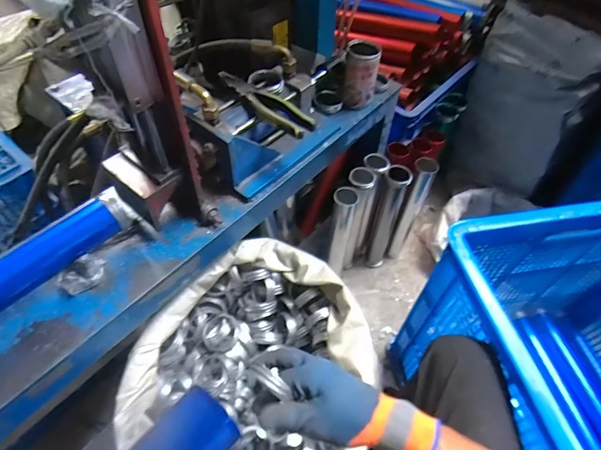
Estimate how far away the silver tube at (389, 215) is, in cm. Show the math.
Edge pixels: (402, 165), (366, 264)
Real size across the line of sight ≈ 27.2 cm
Size in pixels = √((402 - 366)² + (264 - 165)²) = 105 px
Focal length ≈ 390 px
Depth = focal length · real size / size in pixels = 390 · 27.2 / 105 = 101.0 cm
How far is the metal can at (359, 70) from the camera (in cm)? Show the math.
Edge pixels: (363, 40), (358, 108)
Real size across the line of sight ≈ 13.1 cm
Size in pixels = √((363 - 358)² + (108 - 40)²) = 68 px
Depth = focal length · real size / size in pixels = 390 · 13.1 / 68 = 75.1 cm
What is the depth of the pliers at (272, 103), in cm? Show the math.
Edge pixels: (218, 75), (315, 129)
Real size across the line of sight ≈ 17.5 cm
Size in pixels = √((315 - 218)² + (129 - 75)²) = 111 px
Depth = focal length · real size / size in pixels = 390 · 17.5 / 111 = 61.5 cm
